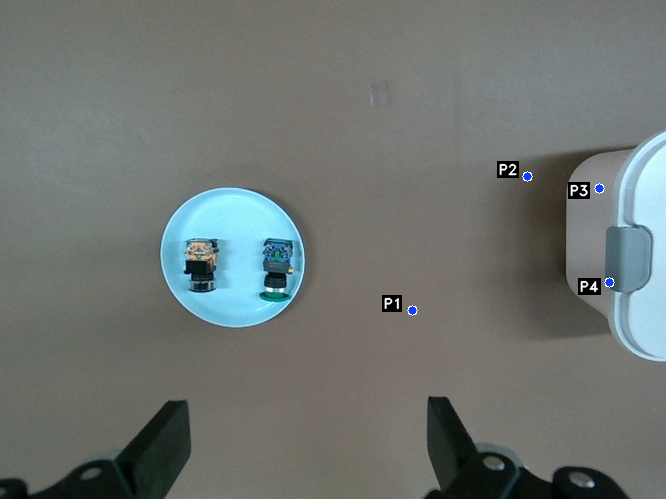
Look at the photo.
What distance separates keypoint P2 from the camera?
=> 516 millimetres
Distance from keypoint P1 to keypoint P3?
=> 262 millimetres
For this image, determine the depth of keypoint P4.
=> 401 millimetres
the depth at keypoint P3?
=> 425 millimetres
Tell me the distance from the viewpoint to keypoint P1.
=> 553 millimetres
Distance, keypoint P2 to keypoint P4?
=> 175 millimetres
